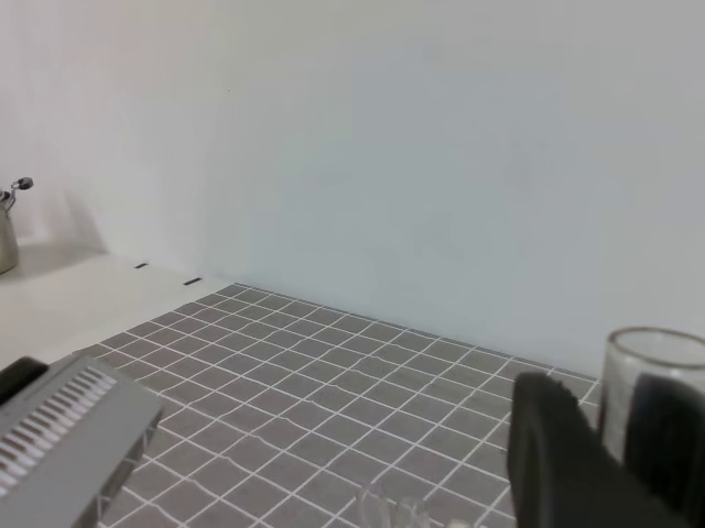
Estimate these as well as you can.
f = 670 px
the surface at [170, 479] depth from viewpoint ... 59.5 cm
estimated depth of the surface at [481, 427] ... 64.0 cm
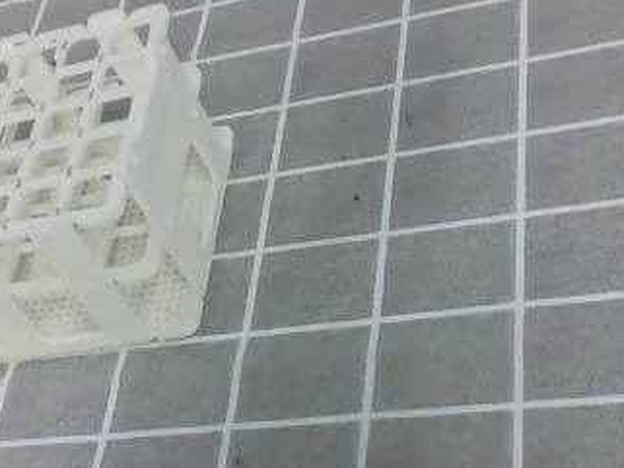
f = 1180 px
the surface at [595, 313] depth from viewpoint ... 37.0 cm
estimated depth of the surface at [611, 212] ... 39.5 cm
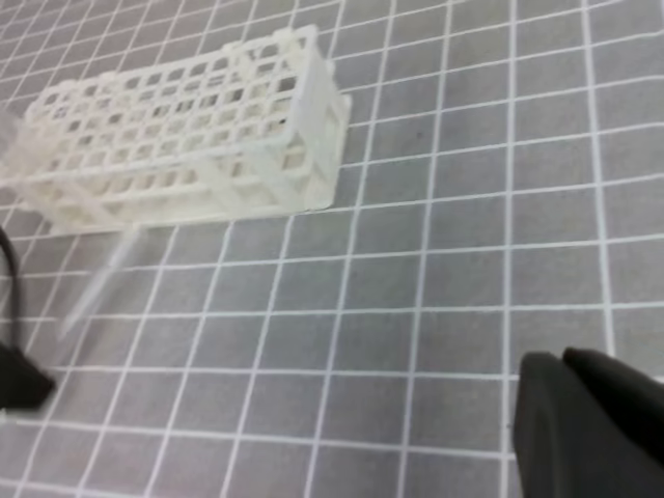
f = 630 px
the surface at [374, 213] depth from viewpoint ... 39.7 cm
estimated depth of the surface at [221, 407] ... 35.9 cm
